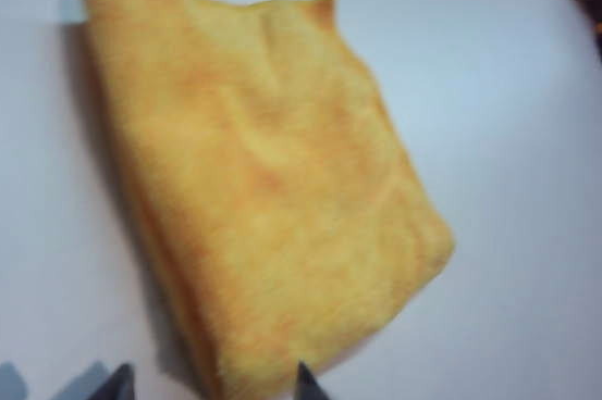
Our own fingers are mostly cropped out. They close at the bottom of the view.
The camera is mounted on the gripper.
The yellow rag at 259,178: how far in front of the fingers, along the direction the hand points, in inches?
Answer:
Roughly 4.1 inches.
